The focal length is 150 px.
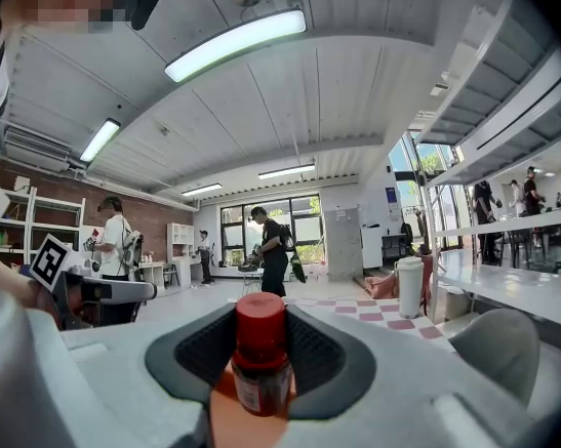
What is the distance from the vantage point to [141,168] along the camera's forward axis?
2.530m

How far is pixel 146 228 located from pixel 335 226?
5.060 meters

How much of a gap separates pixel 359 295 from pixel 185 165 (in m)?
4.332

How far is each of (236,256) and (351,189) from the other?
3.907 meters

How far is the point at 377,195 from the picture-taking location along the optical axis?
13.493 ft

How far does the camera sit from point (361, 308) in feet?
1.815

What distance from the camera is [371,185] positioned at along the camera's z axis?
13.717 feet

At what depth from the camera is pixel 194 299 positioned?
2709 mm

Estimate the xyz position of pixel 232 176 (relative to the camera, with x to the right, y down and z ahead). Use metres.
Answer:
(-1.206, -1.209, 3.733)

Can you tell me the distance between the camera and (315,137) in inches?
102.60

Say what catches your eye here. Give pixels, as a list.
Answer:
- small bottle [261,371]

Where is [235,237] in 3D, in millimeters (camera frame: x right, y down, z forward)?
(-1354, 399, 4513)

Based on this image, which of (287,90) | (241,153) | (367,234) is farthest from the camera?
(367,234)

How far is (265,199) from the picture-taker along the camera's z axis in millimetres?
4647

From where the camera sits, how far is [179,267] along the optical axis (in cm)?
375.4

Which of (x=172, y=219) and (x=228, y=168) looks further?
(x=172, y=219)

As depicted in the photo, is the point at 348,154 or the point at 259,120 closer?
the point at 259,120

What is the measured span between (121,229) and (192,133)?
177.6 centimetres
